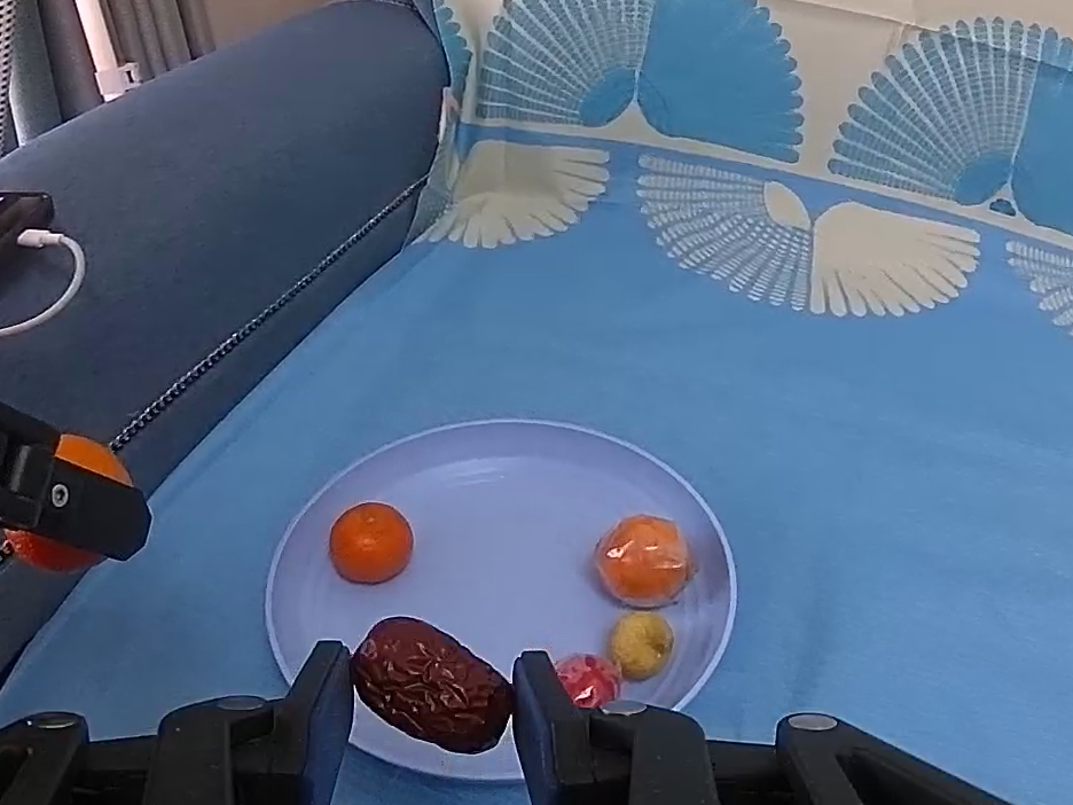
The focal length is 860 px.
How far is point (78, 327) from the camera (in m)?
0.397
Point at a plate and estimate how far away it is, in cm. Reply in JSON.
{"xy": [508, 502], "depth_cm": 41.6}
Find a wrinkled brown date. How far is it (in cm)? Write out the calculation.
Pixel: (418, 679)
Opposite edges: (403, 730), (461, 644)
Span in the image = sqrt((461 - 403)^2 + (730 - 644)^2) = 104 px
Physical span ≈ 1.7 cm
Depth = focal length * physical span / span in the image = 860 * 1.7 / 104 = 14.1 cm
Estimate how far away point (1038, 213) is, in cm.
52.0
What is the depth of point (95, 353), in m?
0.409
